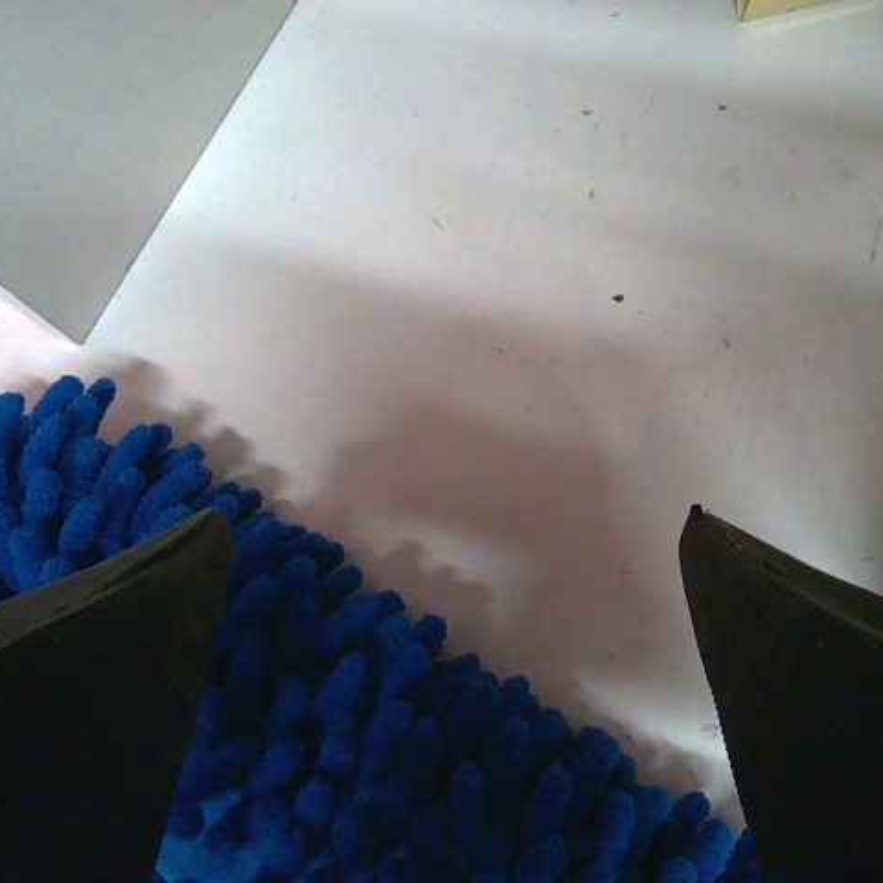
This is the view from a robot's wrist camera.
does the blue duster fall within 1 inch of gripper tips
Options: Yes | No
No
